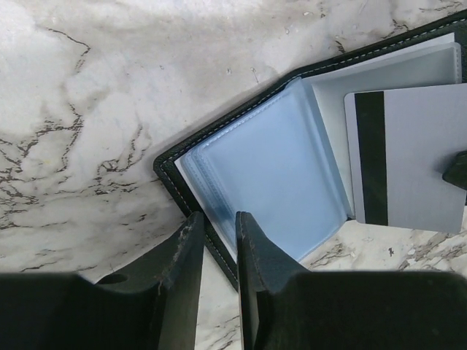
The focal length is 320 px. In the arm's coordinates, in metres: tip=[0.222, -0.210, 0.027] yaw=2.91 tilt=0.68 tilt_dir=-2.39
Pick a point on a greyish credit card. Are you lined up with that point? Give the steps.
Greyish credit card: pixel (411, 125)
Going straight down, the gripper lands at: (213, 210)
Gap right in the image ≈ 0.084 m
Gap up in the image ≈ 0.043 m
Image right, in the arm's axes = (cos(yaw), sin(yaw)) = (cos(2.91), sin(2.91)) = (-0.973, 0.230)
Image up, in the arm's axes = (-sin(yaw), cos(yaw)) = (-0.230, -0.973)
Move = gap right × image right + gap up × image up = 0.084 × (-0.973, 0.230) + 0.043 × (-0.230, -0.973) = (-0.092, -0.023) m
Target = tip + move = (0.222, -0.210) + (-0.092, -0.023) = (0.130, -0.233) m
Length of the move = √((-0.092)² + (-0.023)²) = 0.095 m
Lined up (within 0.02 m)? 0.095 ≥ 0.02, so no
